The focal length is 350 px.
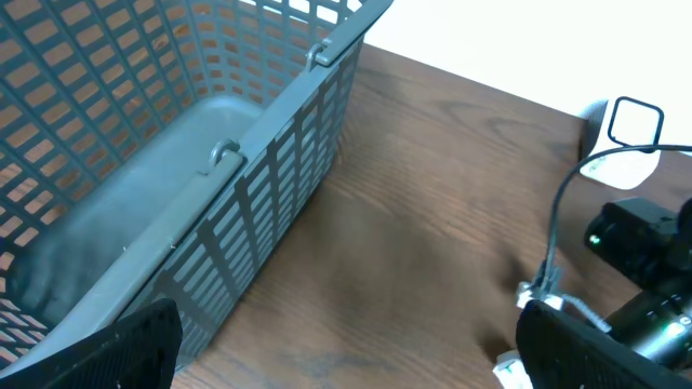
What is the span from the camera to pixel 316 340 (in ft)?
1.302

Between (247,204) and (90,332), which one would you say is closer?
(90,332)

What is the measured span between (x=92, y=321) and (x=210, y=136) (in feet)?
1.347

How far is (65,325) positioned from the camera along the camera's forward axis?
0.126 metres

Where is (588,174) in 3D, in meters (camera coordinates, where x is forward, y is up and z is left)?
(0.554, 0.032, -0.382)

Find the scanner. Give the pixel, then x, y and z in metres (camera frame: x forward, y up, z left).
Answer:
(625, 162), at (0.515, 0.047, -0.410)

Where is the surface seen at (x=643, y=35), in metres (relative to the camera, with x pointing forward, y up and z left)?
(0.509, 0.234, -0.432)

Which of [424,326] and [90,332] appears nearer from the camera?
[90,332]

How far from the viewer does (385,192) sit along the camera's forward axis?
0.513 meters

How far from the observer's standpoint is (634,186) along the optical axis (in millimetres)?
538

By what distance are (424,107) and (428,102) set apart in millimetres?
17

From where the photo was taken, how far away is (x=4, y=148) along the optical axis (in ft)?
1.052

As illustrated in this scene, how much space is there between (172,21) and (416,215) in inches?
15.68

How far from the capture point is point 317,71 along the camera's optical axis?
0.735 feet

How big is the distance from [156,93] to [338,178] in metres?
0.267

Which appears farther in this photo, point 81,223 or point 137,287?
point 81,223

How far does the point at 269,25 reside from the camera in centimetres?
40.5

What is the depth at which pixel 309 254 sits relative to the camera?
452mm
